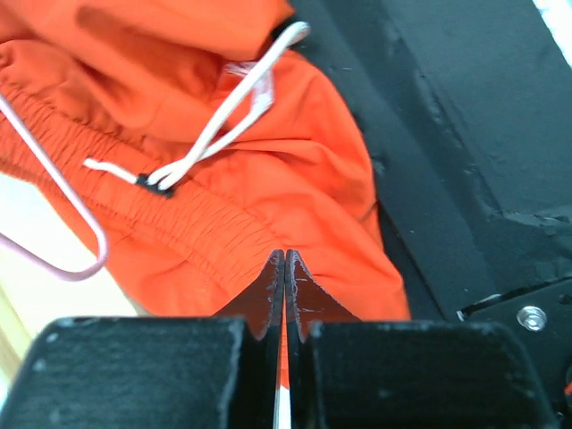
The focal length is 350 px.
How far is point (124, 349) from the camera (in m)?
0.033
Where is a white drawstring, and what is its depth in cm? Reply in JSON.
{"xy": [256, 73], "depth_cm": 17.6}
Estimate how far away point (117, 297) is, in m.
0.337
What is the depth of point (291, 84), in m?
0.204
